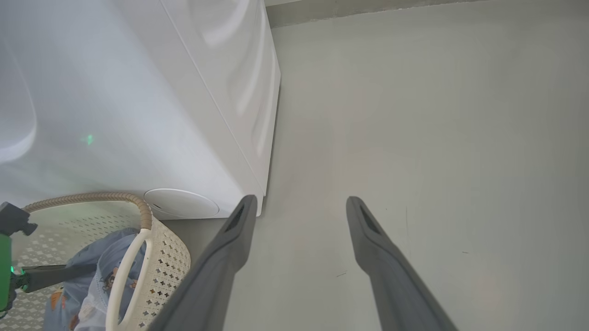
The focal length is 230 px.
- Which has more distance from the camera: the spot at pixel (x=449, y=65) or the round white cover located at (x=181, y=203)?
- Farther: the spot at pixel (x=449, y=65)
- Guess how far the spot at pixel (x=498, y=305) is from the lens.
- About 26.9 centimetres.
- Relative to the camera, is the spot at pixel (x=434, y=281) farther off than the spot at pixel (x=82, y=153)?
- yes
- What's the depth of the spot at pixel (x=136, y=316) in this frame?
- About 22.5 centimetres from the camera.
